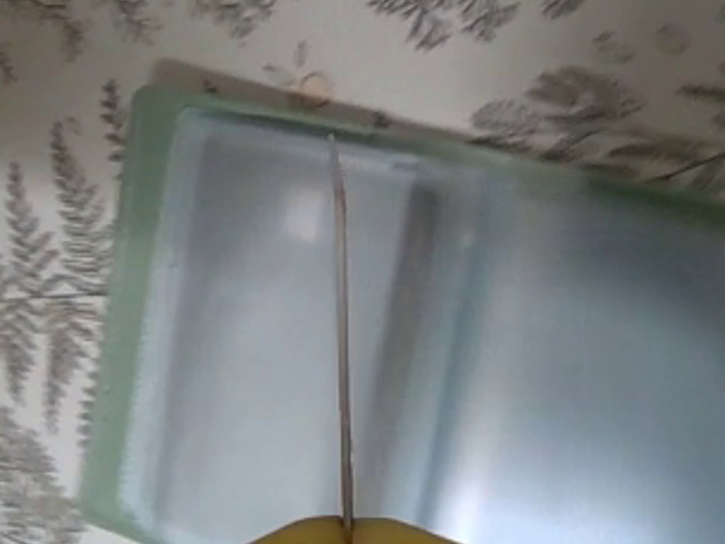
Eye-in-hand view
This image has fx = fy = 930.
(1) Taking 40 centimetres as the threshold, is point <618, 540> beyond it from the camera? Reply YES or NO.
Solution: NO
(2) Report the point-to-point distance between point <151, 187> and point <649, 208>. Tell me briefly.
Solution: Going straight from point <151, 187> to point <649, 208> covers 10.4 centimetres.
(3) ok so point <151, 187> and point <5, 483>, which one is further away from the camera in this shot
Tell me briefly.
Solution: Of the pair point <151, 187> and point <5, 483>, the one farther out is point <5, 483>.
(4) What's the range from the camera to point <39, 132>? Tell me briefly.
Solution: The camera sees point <39, 132> at a depth of 23.0 centimetres.
